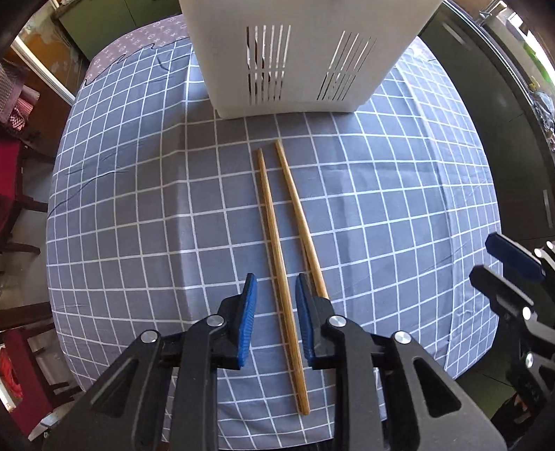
[request] Assess if pixel <229, 59> is at a larger distance from the camera than pixel <298, 226>.
[reply] No
[request] What is the distance between the camera and pixel <386, 208> (m)?
[reply] 0.169 m
[request] Camera-to-pixel <196, 255> range (m)?
[reply] 0.153 m
[request] Could you tell me how far apart pixel <328, 266> and pixel <112, 184> really are (m)?
[reply] 0.204 m
[request] What's the camera's distance to pixel <256, 324> (m)?
[reply] 0.151 m
[request] Along the viewing direction, how far away is pixel <328, 266> (m)?
[reply] 0.160 m
[request] What's the distance to pixel <112, 184> from the camera position (m)?
[reply] 0.154 m
[request] If you measured straight from pixel <386, 208> to pixel <298, 226> with a ruler, what would you get (m)?
[reply] 0.080 m
